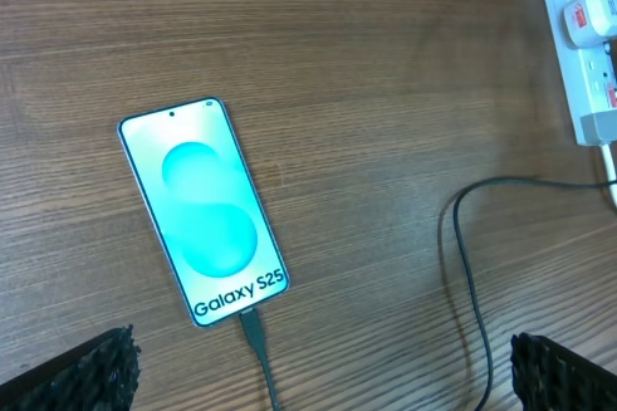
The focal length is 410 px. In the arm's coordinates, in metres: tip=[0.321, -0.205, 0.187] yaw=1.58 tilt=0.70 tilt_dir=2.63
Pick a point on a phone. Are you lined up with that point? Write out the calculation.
Phone: pixel (177, 138)
Where the gripper would land if it went straight down: (220, 294)
Error right in the image ~ -0.032 m
Error up in the image ~ 0.102 m
Image right, in the arm's axes = (cos(yaw), sin(yaw)) = (cos(1.58), sin(1.58)) = (-0.009, 1.000)
Image up, in the arm's axes = (-sin(yaw), cos(yaw)) = (-1.000, -0.009)
Move = error right * image right + error up * image up = -0.032 * (-0.009, 1.000) + 0.102 * (-1.000, -0.009) = (-0.102, -0.033) m
Goal = tip + move = (0.321, -0.205) + (-0.102, -0.033) = (0.219, -0.238) m
Distance to move = sqrt((-0.102)**2 + (-0.033)**2) = 0.107 m
Lined up (within 0.02 m)? 0.107 >= 0.02, so no
